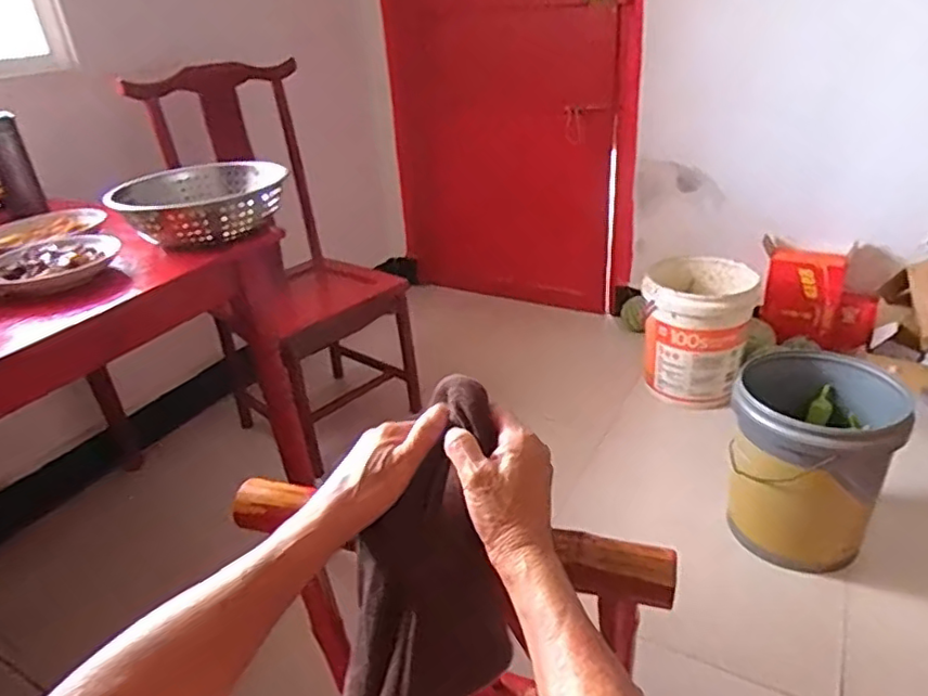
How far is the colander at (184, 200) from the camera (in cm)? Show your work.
Endpoints: (102, 202), (288, 175)
Actual size ≈ 34.0 cm
Size in pixels = √((288 − 102)² + (202 − 175)²) = 188 px
Focal length ≈ 640 px
Distance from the camera = focal length × actual size / size in pixels = 640 × 34.0 / 188 = 115.7 cm
